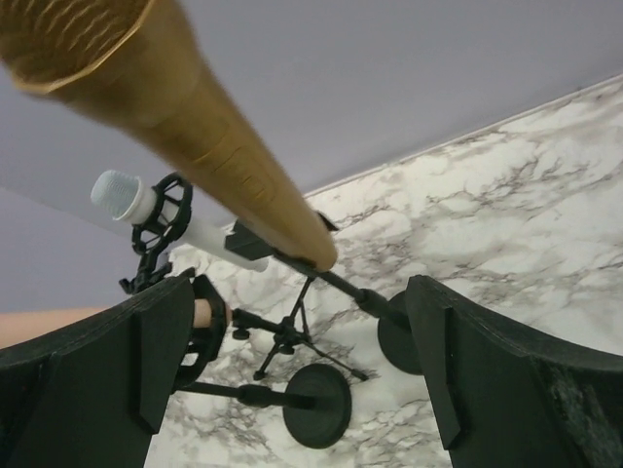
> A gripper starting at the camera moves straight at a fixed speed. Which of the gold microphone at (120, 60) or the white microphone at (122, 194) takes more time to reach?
the white microphone
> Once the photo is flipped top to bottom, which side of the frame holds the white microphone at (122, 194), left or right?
left
